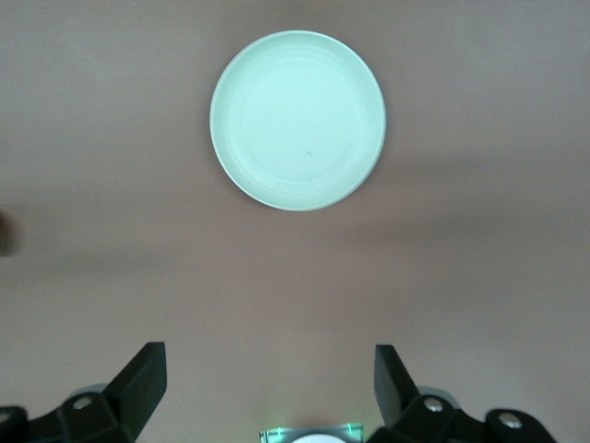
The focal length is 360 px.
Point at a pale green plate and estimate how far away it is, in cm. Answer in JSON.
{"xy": [299, 121], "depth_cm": 47.9}
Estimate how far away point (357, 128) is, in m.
0.48
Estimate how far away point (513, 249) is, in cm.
55.4
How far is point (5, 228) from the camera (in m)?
0.52
